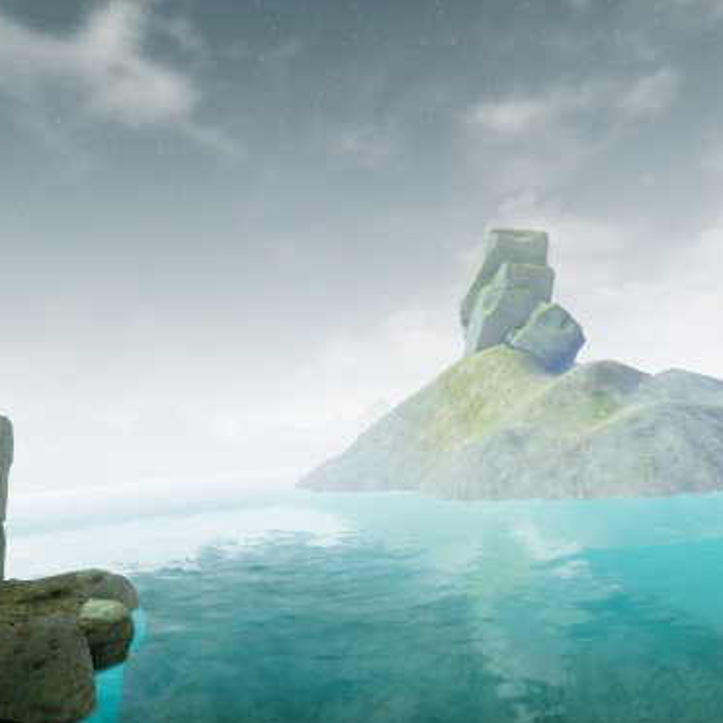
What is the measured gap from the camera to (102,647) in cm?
1036

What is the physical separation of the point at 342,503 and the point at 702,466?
28.7m

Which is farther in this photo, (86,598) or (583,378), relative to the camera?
(583,378)

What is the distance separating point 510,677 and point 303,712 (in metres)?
9.04

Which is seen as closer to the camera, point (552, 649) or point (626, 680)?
point (626, 680)

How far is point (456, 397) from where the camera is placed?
5873 centimetres

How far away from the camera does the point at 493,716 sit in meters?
21.8

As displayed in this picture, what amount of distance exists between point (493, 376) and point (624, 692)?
38097 mm

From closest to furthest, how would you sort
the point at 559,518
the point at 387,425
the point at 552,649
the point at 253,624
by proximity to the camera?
the point at 552,649, the point at 253,624, the point at 559,518, the point at 387,425

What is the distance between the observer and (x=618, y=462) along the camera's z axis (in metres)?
32.6

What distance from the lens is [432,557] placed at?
3453cm

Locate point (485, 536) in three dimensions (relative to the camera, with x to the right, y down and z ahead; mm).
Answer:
(6538, 9469, 33473)

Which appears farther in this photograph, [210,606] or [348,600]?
[210,606]

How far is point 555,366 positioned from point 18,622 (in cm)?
5615

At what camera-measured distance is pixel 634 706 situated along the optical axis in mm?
20077

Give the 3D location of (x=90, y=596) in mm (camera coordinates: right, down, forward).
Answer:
(-5635, 4916, 12440)

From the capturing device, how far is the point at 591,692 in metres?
20.7

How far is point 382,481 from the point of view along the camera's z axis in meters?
54.2

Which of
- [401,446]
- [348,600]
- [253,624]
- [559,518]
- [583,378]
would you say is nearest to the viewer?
[253,624]

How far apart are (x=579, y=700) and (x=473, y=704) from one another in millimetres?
3885

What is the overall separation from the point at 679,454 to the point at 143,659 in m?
32.1

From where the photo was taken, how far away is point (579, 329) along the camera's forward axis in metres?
61.1

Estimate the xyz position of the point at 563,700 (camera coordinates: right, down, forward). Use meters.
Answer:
(6.71, 11.41, 20.84)
